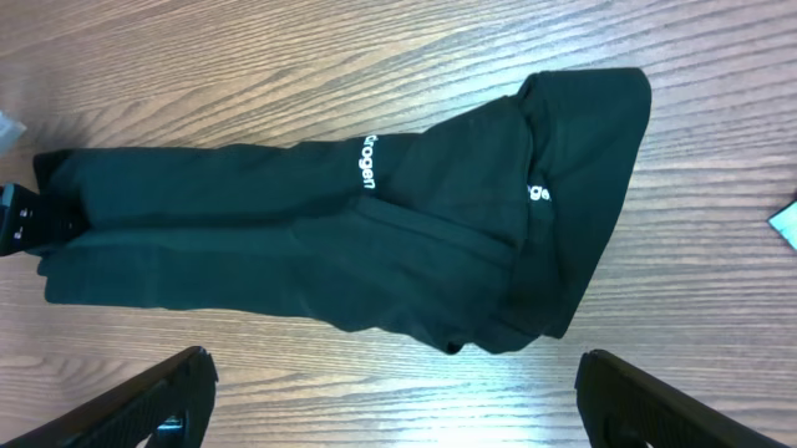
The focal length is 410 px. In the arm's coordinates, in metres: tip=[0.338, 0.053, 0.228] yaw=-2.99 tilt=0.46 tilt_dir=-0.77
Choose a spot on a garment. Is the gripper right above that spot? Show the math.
Garment: pixel (427, 235)
Going straight down, the gripper lands at: (476, 256)
Error right in the image ≈ -0.034 m
Error up in the image ≈ 0.013 m
Image right, in the arm's axes = (cos(yaw), sin(yaw)) = (cos(-2.99), sin(-2.99)) = (-0.989, -0.151)
Image up, in the arm's axes = (-sin(yaw), cos(yaw)) = (0.151, -0.989)
Move = error right · image right + error up · image up = -0.034 · (-0.989, -0.151) + 0.013 · (0.151, -0.989) = (0.036, -0.008) m
New position = tip + move = (0.338, 0.053) + (0.036, -0.008) = (0.374, 0.045) m
Length of the move = √(0.036² + (-0.008)²) = 0.037 m
Lined up (within 0.02 m)? 0.037 ≥ 0.02, so no
